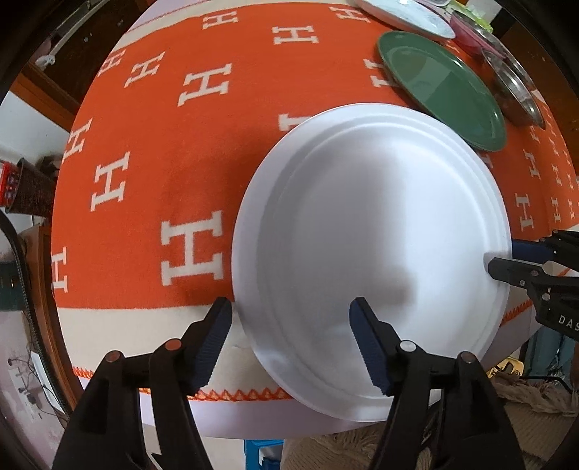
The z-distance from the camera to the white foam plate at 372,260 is 13.4 cm.
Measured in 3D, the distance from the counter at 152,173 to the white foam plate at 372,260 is 17.0 cm.
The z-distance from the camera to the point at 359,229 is 13.4 cm.
